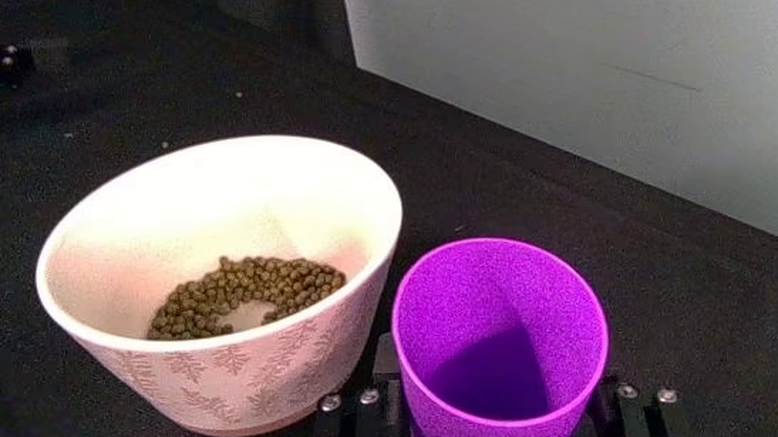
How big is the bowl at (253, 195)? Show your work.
Real size ≈ 13.0 cm
Opposite edges: (132, 387), (330, 143)
Size in the image = √((330 - 132)² + (387 - 143)²) = 314 px
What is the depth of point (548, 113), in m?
0.803
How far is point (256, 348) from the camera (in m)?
0.177
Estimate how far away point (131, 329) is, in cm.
23.4
